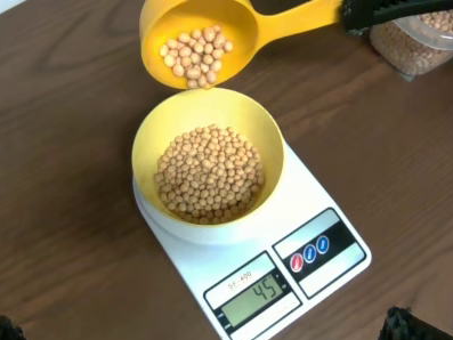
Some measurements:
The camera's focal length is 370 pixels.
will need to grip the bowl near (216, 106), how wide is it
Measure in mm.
about 120 millimetres

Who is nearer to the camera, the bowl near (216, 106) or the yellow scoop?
the yellow scoop

